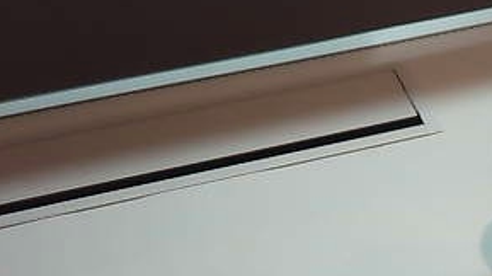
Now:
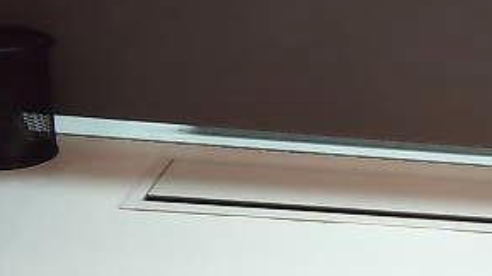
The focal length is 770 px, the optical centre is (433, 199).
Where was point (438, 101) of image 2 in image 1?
[215, 16]
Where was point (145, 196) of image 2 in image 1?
out of view
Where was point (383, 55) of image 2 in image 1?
out of view
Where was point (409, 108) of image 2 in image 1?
[186, 31]
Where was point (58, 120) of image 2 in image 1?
out of view
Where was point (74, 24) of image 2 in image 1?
out of view
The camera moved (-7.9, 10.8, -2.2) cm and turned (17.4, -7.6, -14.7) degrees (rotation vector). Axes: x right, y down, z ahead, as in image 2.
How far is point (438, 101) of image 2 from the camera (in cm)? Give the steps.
In image 1: (215, 16)
Lens distortion: small
Corrected for the turn = (215, 16) rotated by (-17.4, 7.6, 14.7) degrees = (348, 219)
Shift in y = 219 - 101 = 118 px
Pixels from centre = 219 - 199 = 20 px
Depth = (focal length × move down - pixels from centre × move ahead) / shift = (770 × 10.8 - 20 × (-2.2)) / 118 = (8316 - (-44)) / 118 = 8360 / 118 = 70.8 cm
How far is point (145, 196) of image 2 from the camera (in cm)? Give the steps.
In image 1: out of view, so can't triangulate
Depth by eye ≈ 60.4 cm
